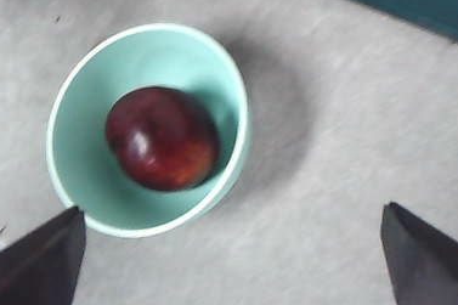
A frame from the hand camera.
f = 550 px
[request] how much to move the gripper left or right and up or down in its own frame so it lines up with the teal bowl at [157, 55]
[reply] Move 4.4cm left and 2.3cm down.
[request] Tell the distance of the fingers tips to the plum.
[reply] The gap is 16.8cm.
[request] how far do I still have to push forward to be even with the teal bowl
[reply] Around 19.8cm forward.
